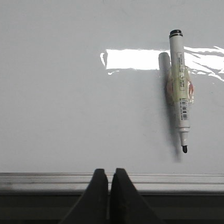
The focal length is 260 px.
TCP advance needed to reach the marker seen at (x=180, y=93) - 170 millimetres
lateral move to align with the marker seen at (x=180, y=93) - 79 millimetres right
the whiteboard seen at (x=48, y=104) from gripper fingertips - 188 millimetres
